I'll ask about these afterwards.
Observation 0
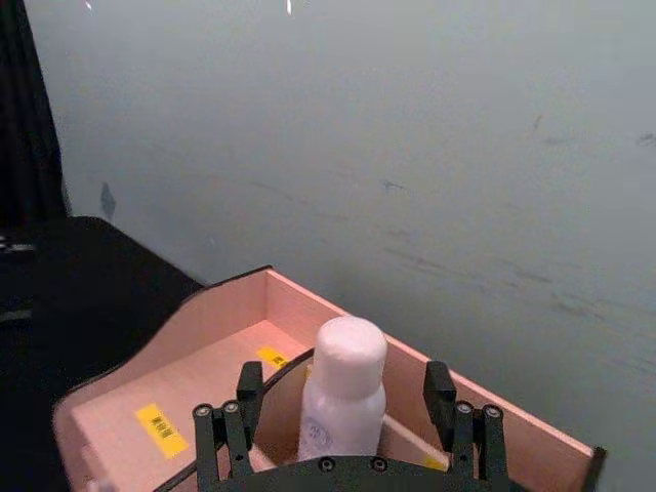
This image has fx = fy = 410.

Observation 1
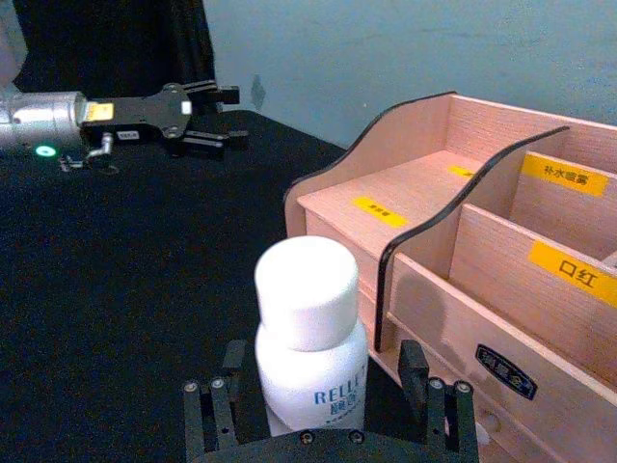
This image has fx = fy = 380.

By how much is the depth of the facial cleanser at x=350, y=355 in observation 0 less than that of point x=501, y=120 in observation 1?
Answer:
130 mm.
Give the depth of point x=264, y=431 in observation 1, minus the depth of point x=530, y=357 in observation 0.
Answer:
-85 mm.
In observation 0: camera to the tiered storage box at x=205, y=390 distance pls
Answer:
302 mm.
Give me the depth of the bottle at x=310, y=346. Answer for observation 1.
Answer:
128 mm.
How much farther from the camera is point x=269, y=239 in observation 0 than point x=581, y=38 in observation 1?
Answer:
167 mm.
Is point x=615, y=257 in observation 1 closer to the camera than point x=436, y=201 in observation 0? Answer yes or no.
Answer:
Yes.
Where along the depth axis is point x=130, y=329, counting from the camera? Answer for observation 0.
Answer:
499 mm.
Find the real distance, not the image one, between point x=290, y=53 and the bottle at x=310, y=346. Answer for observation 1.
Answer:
652 mm.
